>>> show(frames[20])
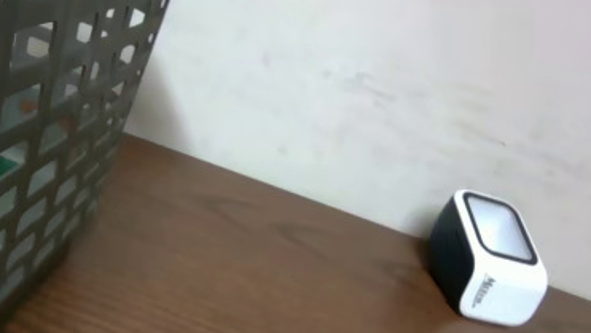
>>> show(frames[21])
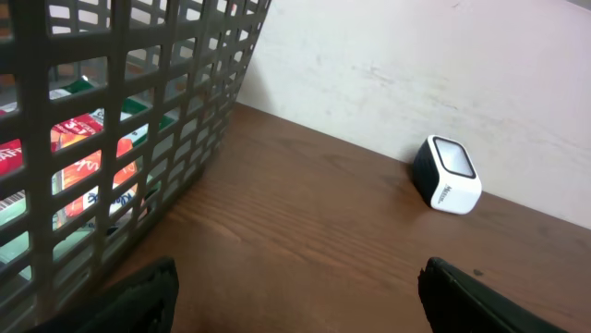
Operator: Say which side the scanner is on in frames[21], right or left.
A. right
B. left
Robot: A
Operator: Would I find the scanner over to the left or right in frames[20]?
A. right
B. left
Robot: A
